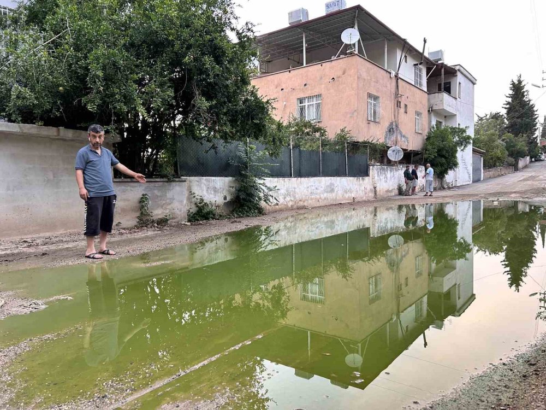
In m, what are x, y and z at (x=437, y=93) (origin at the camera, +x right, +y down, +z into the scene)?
(11.66, -7.90, 25.31)

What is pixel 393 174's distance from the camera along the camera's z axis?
2062 centimetres

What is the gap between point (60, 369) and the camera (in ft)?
7.90

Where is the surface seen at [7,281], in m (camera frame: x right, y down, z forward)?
(-3.29, 0.95, 4.42)

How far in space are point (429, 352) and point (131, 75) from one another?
630cm

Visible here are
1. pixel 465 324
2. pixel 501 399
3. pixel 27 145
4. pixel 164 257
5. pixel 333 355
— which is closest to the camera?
pixel 501 399

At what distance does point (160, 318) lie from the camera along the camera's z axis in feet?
10.7

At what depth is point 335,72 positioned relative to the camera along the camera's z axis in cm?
1838

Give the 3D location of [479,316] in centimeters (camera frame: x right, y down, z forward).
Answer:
(192, 104, 330)

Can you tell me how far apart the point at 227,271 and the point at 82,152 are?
2.72 meters

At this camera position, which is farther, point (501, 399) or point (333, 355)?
point (333, 355)

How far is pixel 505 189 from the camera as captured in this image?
21734 mm

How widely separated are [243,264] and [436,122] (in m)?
26.2

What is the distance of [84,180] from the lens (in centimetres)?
522

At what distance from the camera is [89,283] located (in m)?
4.25

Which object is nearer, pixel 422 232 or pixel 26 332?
pixel 26 332

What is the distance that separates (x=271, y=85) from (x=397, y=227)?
1478cm

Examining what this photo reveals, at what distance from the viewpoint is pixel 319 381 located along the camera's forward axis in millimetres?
2299

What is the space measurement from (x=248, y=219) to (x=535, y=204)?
10.5 meters

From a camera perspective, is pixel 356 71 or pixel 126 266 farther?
pixel 356 71

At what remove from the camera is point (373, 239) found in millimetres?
7180

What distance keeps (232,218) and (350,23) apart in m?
13.6

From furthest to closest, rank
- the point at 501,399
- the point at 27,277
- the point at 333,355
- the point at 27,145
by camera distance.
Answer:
the point at 27,145
the point at 27,277
the point at 333,355
the point at 501,399
